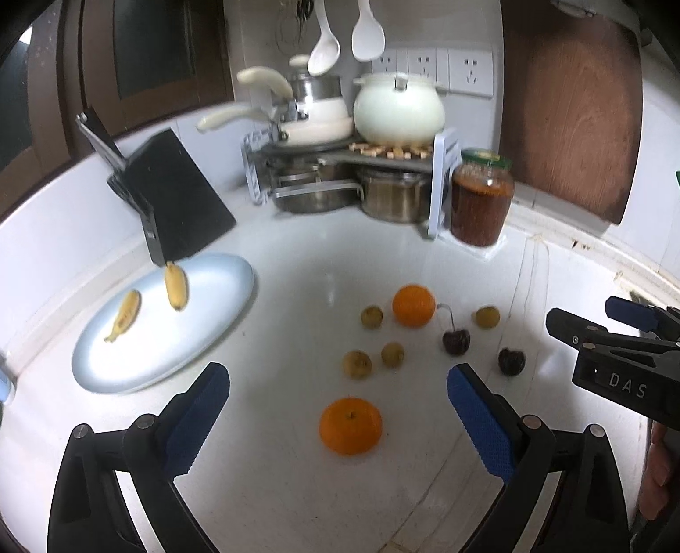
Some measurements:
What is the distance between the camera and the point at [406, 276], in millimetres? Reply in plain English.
The camera is separated from the point at [406, 276] by 353 mm.

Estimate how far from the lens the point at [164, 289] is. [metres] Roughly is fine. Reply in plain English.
Looking through the camera, the point at [164, 289] is about 0.36 m away.

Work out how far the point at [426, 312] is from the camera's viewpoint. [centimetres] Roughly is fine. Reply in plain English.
The distance between the lens and the point at [426, 312] is 27 cm.

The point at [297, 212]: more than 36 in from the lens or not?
No

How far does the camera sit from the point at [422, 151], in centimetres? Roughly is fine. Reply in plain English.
Looking through the camera, the point at [422, 151] is about 38 cm away.

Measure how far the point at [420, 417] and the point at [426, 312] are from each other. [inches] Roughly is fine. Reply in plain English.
The distance of the point at [420, 417] from the point at [426, 312] is about 4 in.

